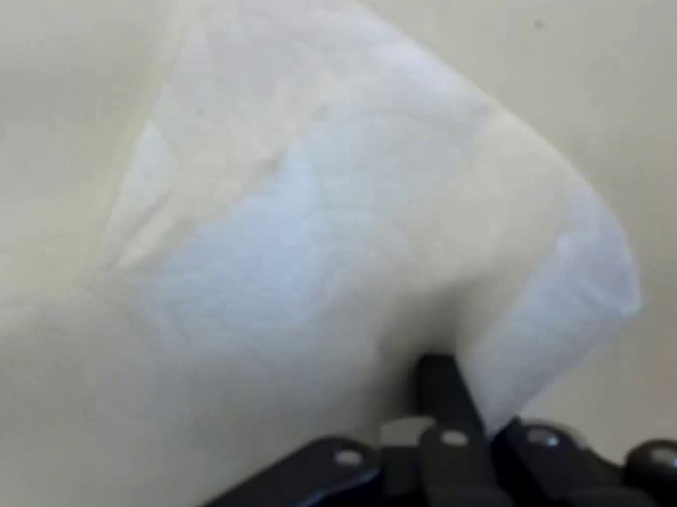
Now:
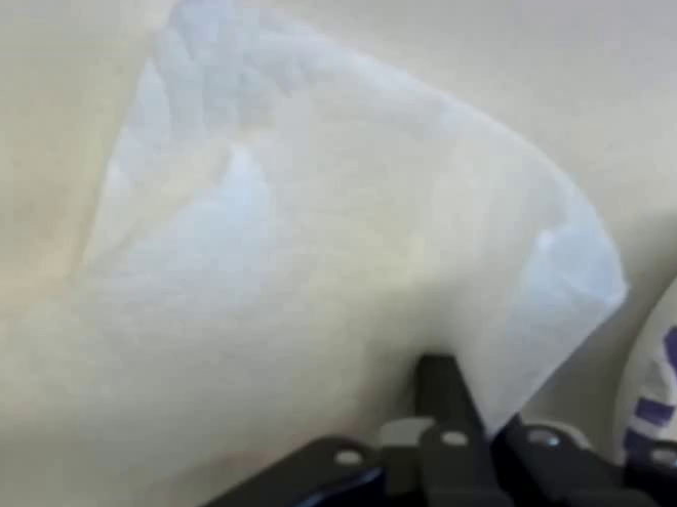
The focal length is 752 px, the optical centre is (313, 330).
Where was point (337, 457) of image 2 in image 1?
on the gripper
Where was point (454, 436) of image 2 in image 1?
on the gripper
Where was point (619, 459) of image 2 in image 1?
on the gripper
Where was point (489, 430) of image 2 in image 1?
on the gripper
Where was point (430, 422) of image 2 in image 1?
on the gripper
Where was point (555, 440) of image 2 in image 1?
on the gripper
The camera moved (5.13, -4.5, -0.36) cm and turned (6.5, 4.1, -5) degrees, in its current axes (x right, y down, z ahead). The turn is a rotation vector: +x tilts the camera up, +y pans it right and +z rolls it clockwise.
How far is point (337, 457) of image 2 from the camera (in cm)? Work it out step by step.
Same point in image 1: it moves with the camera, so can't triangulate
Depth ≈ 11.8 cm
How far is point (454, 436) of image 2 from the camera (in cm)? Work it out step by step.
Same point in image 1: it moves with the camera, so can't triangulate
Depth ≈ 12.7 cm
